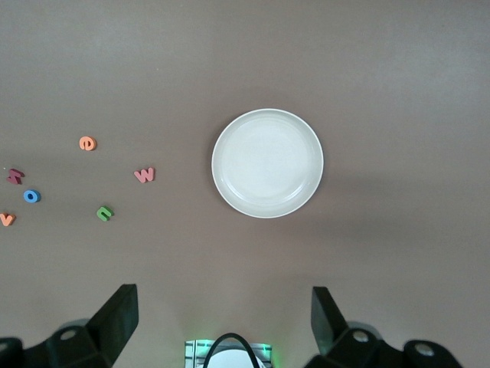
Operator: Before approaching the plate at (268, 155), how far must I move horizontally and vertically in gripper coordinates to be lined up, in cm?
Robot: 5.3 cm right; 7.0 cm up
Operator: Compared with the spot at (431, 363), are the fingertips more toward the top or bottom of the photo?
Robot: Top
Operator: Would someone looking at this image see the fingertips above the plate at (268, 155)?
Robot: No
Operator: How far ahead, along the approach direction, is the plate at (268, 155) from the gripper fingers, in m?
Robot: Approximately 0.385 m
